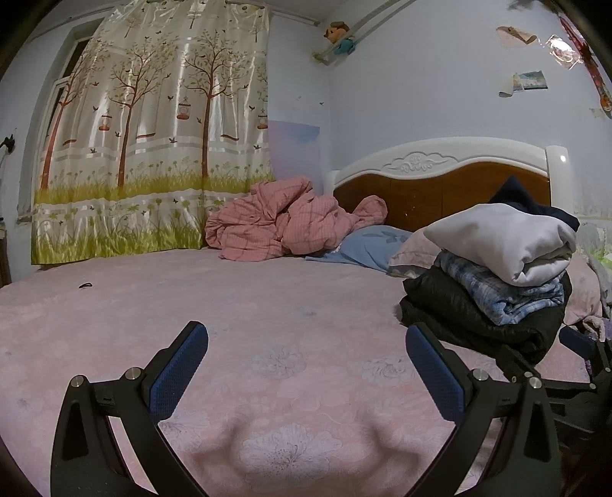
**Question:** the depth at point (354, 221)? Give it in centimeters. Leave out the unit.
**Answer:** 101.9

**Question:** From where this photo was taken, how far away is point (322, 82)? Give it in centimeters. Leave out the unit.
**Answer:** 152.1

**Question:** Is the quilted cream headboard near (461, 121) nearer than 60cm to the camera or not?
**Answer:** no quilted cream headboard in view

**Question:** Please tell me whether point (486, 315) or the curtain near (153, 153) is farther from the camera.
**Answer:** curtain near (153, 153)

